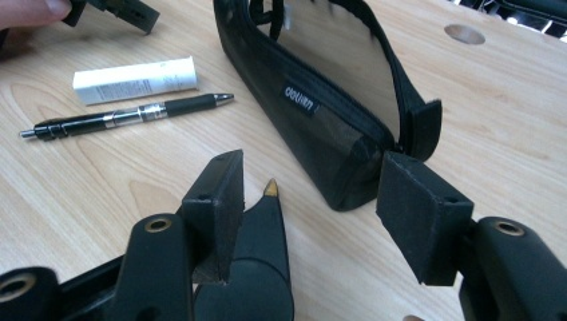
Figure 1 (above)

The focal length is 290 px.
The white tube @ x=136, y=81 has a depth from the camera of 223 mm.
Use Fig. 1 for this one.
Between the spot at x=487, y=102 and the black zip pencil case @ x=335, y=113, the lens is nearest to the black zip pencil case @ x=335, y=113.
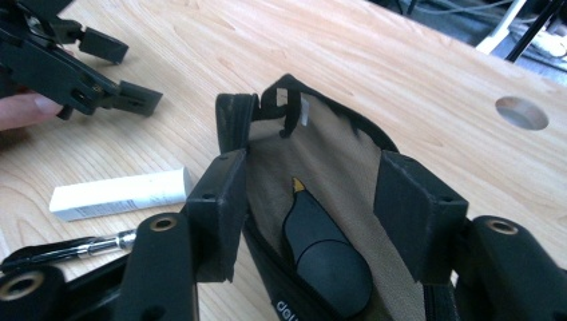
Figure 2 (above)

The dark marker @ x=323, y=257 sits 185 mm from the camera.
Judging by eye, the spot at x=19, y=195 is 216 mm from the camera.
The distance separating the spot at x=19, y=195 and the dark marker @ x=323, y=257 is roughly 228 mm.
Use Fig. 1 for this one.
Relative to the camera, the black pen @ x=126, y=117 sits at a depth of 213 mm.
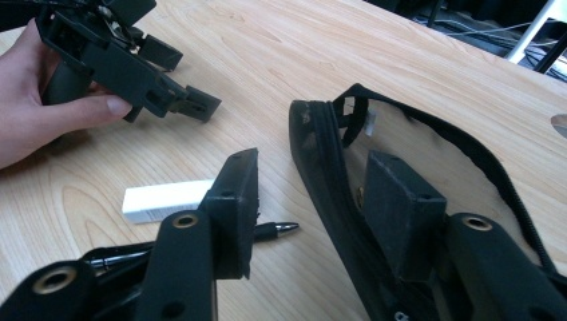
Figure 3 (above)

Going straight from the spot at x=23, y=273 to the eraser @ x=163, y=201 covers 92 mm.
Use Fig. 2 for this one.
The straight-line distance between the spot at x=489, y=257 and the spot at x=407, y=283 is 145 mm.
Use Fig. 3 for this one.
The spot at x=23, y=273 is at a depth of 178 mm.
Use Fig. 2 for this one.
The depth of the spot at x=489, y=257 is 60 mm.
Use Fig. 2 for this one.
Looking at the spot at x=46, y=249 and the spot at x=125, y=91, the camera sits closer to the spot at x=46, y=249.
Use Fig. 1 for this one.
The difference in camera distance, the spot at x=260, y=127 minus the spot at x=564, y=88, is -76 mm.
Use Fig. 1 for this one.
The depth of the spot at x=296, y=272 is 163 mm.
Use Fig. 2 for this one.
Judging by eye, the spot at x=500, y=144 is 270 mm from the camera.
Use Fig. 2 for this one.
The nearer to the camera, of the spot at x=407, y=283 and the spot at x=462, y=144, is the spot at x=407, y=283.
